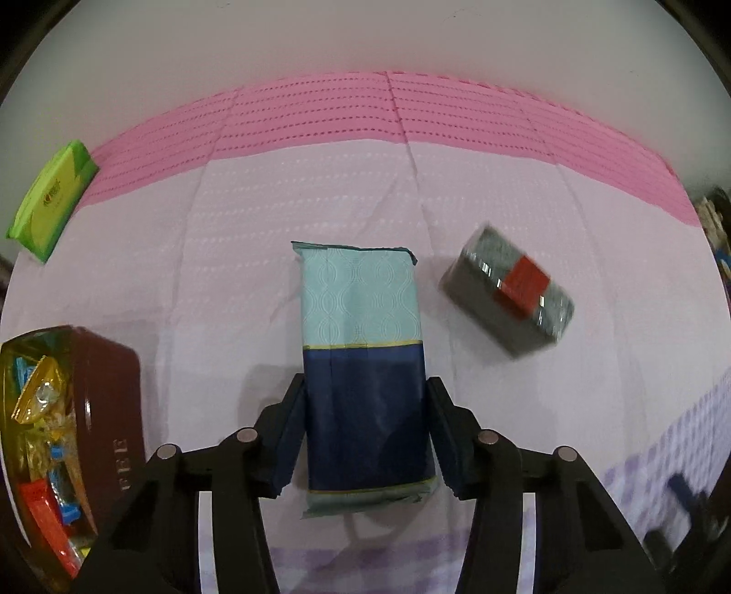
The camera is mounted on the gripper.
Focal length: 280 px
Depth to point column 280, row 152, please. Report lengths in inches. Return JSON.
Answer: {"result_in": 7.0}
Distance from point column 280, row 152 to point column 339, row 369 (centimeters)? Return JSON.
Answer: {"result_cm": 16.5}
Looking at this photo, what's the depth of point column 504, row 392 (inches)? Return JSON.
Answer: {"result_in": 5.1}
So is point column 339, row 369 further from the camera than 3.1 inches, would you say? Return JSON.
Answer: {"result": true}
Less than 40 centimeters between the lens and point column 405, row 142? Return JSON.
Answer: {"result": true}
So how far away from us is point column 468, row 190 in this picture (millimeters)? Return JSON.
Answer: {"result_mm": 173}
